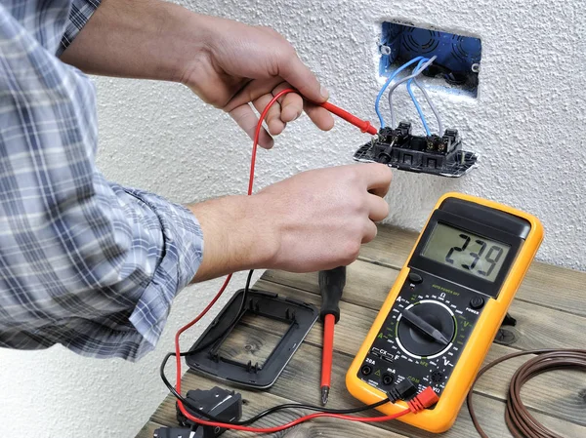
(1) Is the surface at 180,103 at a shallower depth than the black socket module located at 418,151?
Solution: No
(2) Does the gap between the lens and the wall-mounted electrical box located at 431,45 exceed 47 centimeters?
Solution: Yes
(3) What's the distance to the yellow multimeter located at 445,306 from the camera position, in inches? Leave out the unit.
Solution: 33.7
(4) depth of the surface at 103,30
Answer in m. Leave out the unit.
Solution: 0.923
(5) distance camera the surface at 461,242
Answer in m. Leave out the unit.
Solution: 0.878
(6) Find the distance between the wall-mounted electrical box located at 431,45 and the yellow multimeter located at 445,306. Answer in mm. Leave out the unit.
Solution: 258
